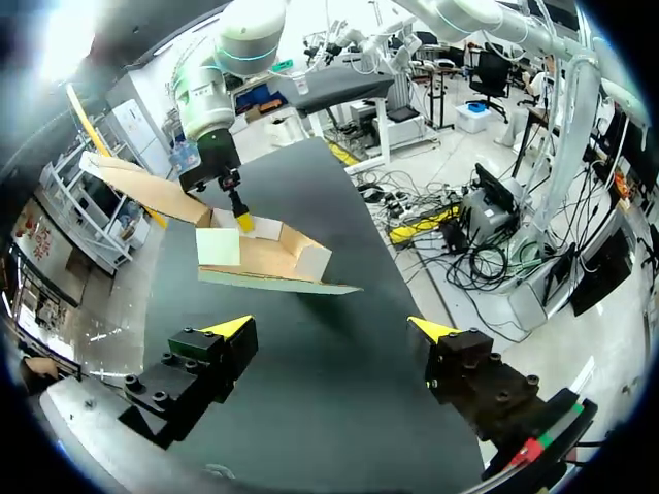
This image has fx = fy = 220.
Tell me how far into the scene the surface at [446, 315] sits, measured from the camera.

92.0 centimeters.

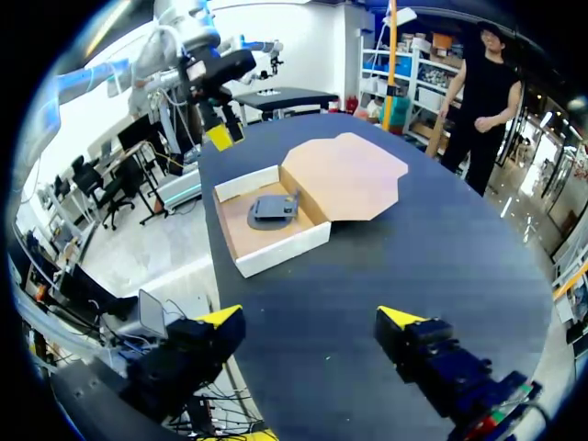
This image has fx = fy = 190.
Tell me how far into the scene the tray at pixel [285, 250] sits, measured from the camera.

26.6 centimeters.

